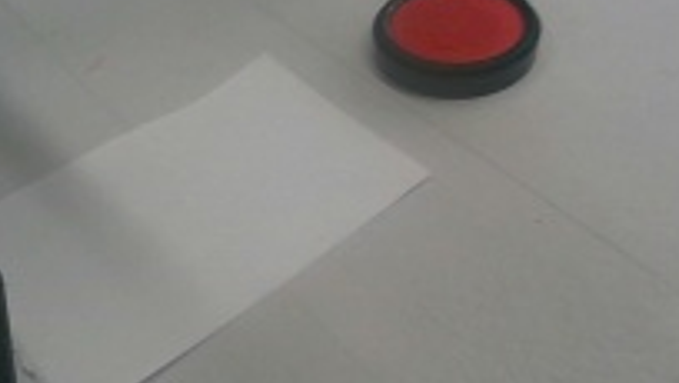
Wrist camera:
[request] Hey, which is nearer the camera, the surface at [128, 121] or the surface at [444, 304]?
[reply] the surface at [444, 304]
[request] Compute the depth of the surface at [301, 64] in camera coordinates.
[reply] 32.0 cm
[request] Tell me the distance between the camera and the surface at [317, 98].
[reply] 30.4 cm
